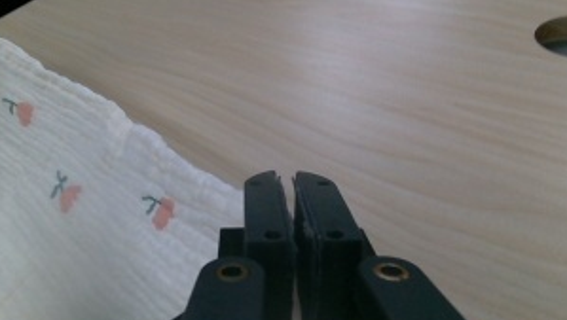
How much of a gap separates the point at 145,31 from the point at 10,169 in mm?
189

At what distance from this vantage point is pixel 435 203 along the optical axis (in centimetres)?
19.8

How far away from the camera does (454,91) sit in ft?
0.82

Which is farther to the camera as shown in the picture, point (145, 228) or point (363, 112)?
point (363, 112)

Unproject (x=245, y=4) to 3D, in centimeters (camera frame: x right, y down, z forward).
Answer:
(-3.5, -14.2, 38.1)

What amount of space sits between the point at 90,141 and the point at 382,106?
170mm

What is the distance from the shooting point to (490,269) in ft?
0.56

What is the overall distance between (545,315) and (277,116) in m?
0.17

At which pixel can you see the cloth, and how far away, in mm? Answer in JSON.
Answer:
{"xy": [40, 230], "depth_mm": 213}

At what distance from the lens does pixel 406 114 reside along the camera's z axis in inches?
9.59

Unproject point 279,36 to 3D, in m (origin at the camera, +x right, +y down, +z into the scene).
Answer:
(-0.004, -0.097, 0.331)

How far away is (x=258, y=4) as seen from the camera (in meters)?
0.38

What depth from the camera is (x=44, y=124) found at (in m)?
0.24

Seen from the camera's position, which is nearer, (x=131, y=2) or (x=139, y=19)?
(x=139, y=19)

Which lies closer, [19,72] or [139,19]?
[19,72]

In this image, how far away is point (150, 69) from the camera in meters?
0.33

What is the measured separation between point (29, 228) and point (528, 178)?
257mm

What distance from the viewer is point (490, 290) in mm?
165
